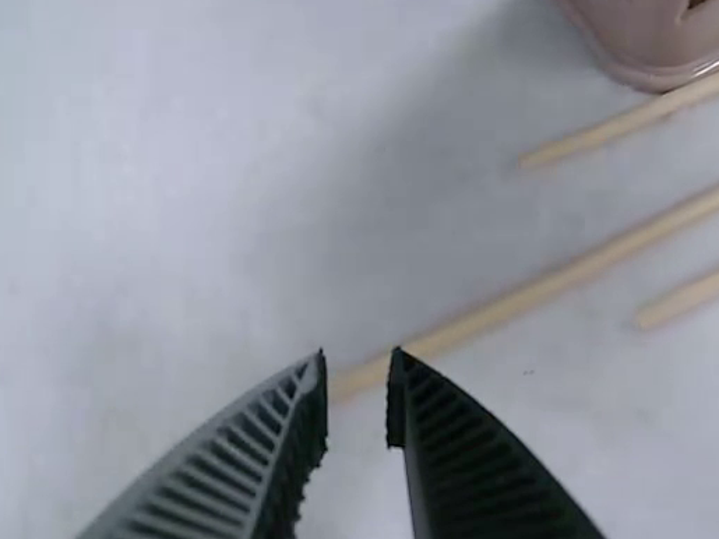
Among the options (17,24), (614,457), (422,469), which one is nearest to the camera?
(422,469)

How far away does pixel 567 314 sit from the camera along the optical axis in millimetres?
156

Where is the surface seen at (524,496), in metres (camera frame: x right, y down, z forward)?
(0.023, 0.031, 0.090)

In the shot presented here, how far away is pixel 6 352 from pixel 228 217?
76 millimetres

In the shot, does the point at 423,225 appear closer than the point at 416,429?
No

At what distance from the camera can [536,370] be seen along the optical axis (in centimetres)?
15.4

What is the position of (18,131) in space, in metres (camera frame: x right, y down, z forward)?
(-0.110, -0.044, 0.202)

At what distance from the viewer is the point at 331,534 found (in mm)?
156

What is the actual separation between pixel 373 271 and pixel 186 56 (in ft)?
0.304

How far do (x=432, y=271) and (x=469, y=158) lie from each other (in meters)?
0.032

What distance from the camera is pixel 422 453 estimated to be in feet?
0.331

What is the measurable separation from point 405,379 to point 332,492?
0.172 feet

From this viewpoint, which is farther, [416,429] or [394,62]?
[394,62]

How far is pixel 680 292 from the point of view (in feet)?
0.498

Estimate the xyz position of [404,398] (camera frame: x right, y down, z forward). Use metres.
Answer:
(0.008, 0.024, 0.117)

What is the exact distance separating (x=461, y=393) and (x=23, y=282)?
141 millimetres

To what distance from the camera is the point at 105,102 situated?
0.198 m

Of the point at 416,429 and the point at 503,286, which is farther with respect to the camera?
the point at 503,286

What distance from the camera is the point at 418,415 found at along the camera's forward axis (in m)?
0.111

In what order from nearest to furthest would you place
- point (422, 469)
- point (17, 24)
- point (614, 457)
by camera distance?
point (422, 469) < point (614, 457) < point (17, 24)

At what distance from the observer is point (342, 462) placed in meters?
0.159

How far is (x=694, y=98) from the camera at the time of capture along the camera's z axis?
160mm
